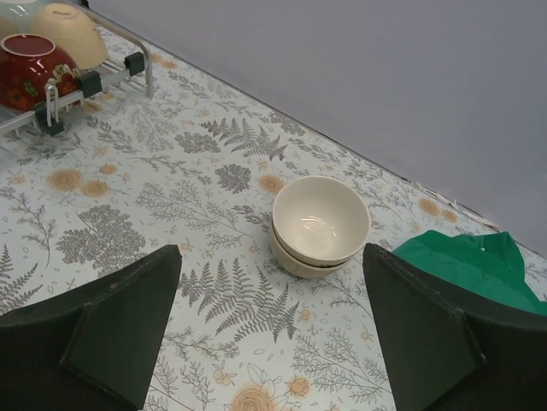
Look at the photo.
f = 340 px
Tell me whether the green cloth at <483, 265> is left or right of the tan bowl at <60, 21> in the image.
Right

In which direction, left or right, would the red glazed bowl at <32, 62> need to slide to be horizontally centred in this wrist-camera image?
Right

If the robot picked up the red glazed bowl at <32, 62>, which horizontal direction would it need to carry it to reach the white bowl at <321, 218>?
Right

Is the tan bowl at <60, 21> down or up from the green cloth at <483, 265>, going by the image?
Up

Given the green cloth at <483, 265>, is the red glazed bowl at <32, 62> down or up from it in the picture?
Up

